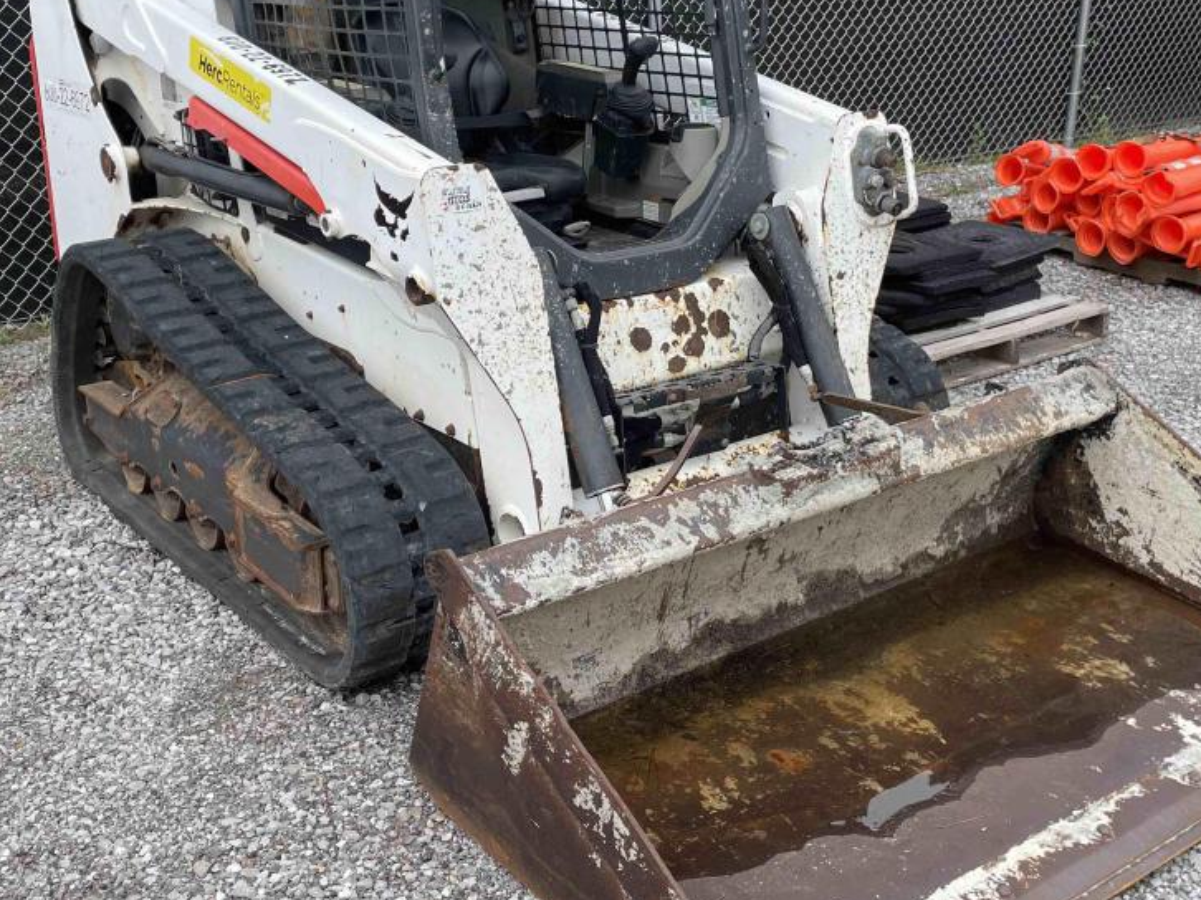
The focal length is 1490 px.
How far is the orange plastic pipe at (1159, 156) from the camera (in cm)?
697.7
